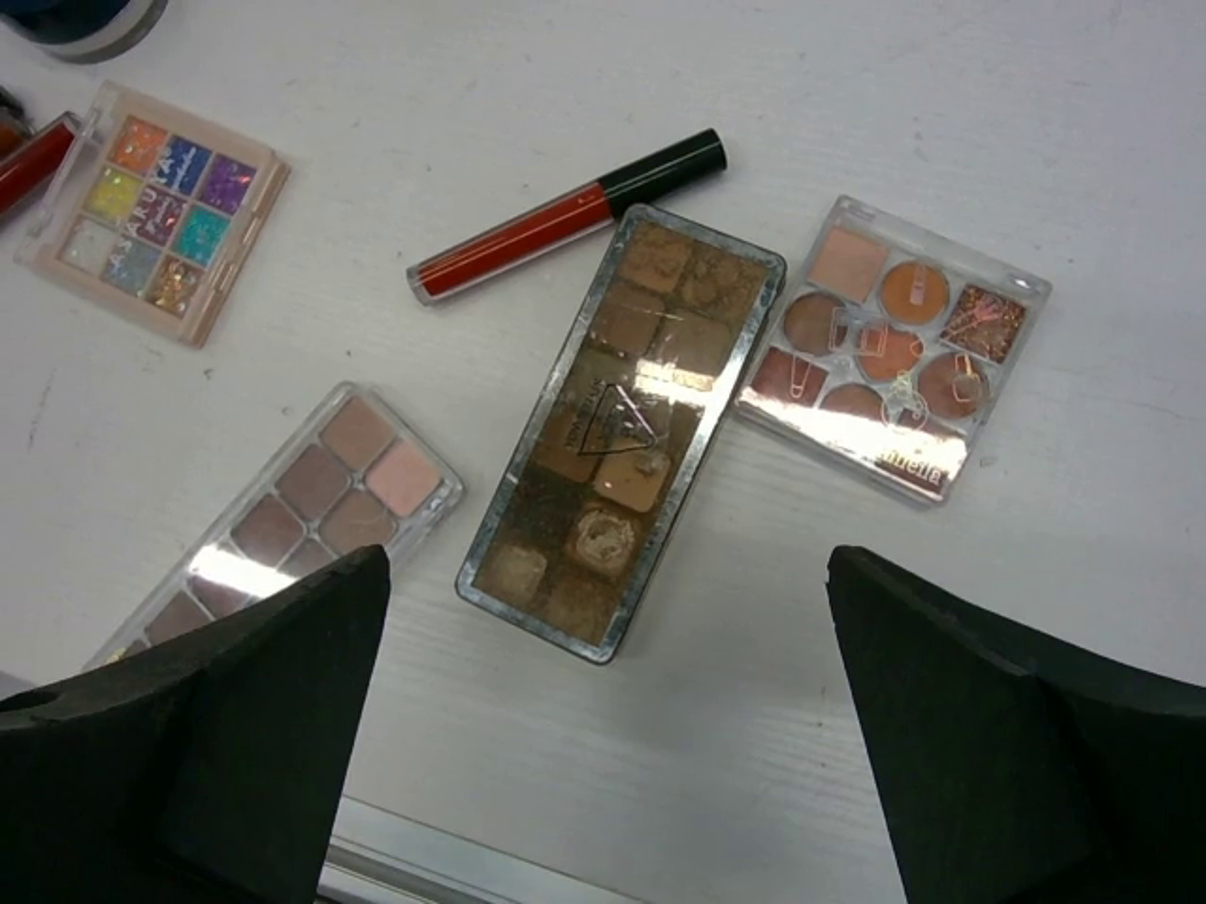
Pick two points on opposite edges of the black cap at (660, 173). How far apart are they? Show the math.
Actual span ≈ 3.7 cm
Edge pixels: (607, 198), (722, 146)
Span in pixels = sqrt((722 - 607)^2 + (198 - 146)^2) = 126 px
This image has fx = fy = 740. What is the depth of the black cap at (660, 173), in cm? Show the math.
Depth = focal length * actual span / span in pixels = 740 * 3.7 / 126 = 21.7 cm
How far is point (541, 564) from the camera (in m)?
0.218
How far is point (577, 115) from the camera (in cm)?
23.7
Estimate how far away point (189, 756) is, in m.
0.081
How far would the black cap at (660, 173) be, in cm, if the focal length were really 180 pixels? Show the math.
Depth = focal length * actual span / span in pixels = 180 * 3.7 / 126 = 5.3 cm
